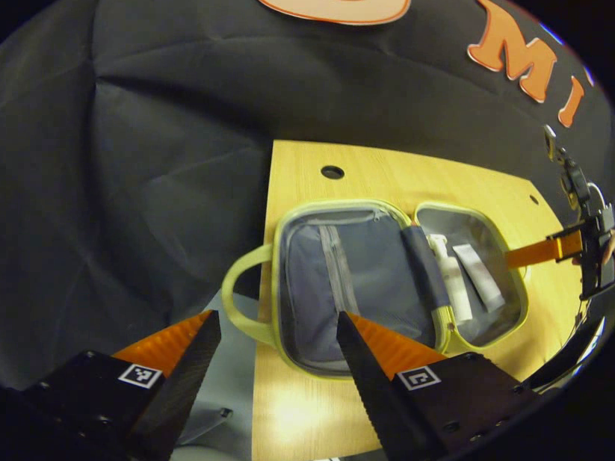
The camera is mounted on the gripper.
- Quick one: the suitcase at x=356, y=284 nearer the lens than the surface at x=297, y=71?
A: No
B: Yes
- B: Yes
- depth of the surface at x=232, y=216
A: 43.0 cm
B: 72.8 cm
- B: 72.8 cm
- Q: distance between the surface at x=229, y=172 and the suitcase at x=356, y=284?
A: 25.4 cm
B: 49.1 cm
C: 95.1 cm
- B: 49.1 cm
- Quick check: how far is the surface at x=140, y=88 from the surface at x=427, y=210?
A: 34.3 cm
B: 67.0 cm
- B: 67.0 cm
- Find the depth of the surface at x=403, y=111.
A: 134.4 cm
B: 94.9 cm
C: 47.3 cm
D: 67.0 cm
- C: 47.3 cm
